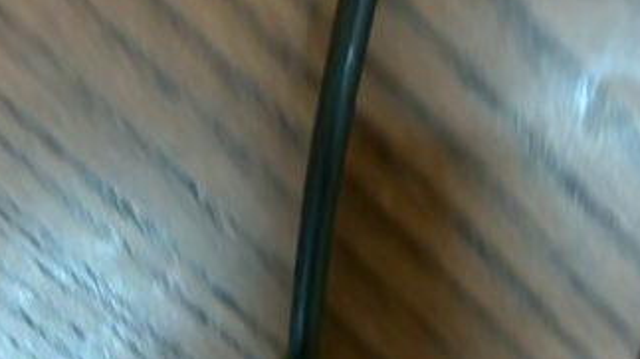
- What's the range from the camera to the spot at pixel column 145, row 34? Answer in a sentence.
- Along the camera's viewing axis, the spot at pixel column 145, row 34 is 3.0 inches out.
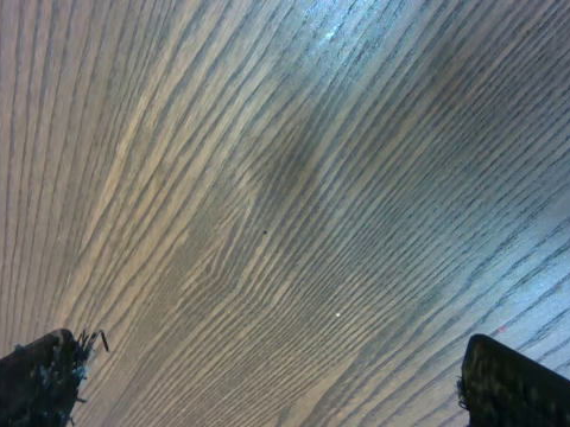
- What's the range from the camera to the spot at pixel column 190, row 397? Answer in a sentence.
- Along the camera's viewing axis, the spot at pixel column 190, row 397 is 10.6 inches out.
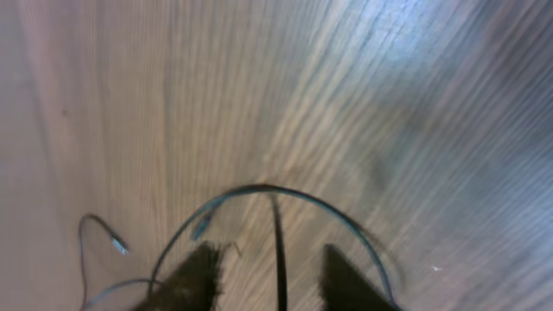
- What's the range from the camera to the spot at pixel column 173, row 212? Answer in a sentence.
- Along the camera's viewing axis, the spot at pixel column 173, row 212 is 12.9 inches out.
